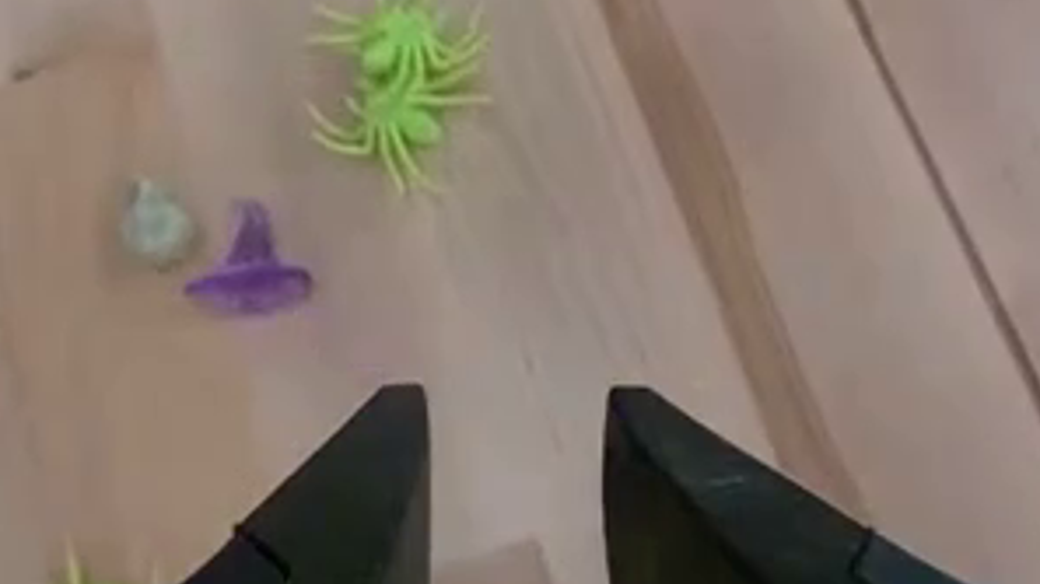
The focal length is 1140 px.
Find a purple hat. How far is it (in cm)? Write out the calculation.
Location: (250, 274)
Edges: (226, 252), (303, 301)
Span in the image = √((303 - 226)² + (301 - 252)²) = 91 px
True span ≈ 1.8 cm
Distance = focal length · true span / span in the image = 1140 · 1.8 / 91 = 22.5 cm
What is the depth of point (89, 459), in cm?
21.7
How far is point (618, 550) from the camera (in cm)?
9.9
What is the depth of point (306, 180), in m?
0.224
